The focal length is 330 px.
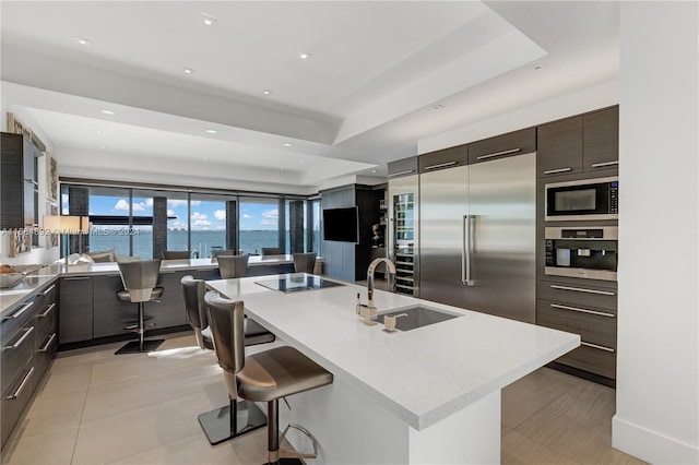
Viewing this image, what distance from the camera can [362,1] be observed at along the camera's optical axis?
2102 millimetres

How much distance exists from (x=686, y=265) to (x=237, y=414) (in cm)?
284

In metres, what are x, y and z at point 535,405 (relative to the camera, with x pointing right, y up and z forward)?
(1.40, -1.30, 2.46)

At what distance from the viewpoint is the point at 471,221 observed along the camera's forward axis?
3.78 meters

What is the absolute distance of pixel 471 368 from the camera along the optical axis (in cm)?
113

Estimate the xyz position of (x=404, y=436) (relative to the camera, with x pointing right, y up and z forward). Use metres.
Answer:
(0.20, -0.72, 1.16)

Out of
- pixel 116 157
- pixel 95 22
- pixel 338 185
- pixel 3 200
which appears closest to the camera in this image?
pixel 95 22

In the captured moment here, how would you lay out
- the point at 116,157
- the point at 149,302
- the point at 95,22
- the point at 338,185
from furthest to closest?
the point at 338,185 → the point at 116,157 → the point at 149,302 → the point at 95,22

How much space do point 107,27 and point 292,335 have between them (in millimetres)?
2620

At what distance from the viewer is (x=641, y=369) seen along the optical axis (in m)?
1.85

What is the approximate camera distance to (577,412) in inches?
92.9

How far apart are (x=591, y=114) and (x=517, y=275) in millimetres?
1604

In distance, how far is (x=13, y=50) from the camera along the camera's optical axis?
262 cm

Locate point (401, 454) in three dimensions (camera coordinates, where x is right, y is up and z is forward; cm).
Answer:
(19, -80, 117)

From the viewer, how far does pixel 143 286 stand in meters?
3.61

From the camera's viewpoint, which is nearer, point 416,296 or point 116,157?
point 416,296

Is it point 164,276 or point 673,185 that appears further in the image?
point 164,276

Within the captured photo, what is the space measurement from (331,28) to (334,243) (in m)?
6.70

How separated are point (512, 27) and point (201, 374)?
3855 mm

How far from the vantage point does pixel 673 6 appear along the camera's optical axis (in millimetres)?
1740

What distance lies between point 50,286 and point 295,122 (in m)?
3.08

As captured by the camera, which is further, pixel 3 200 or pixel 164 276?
pixel 164 276

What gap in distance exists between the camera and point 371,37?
250 centimetres
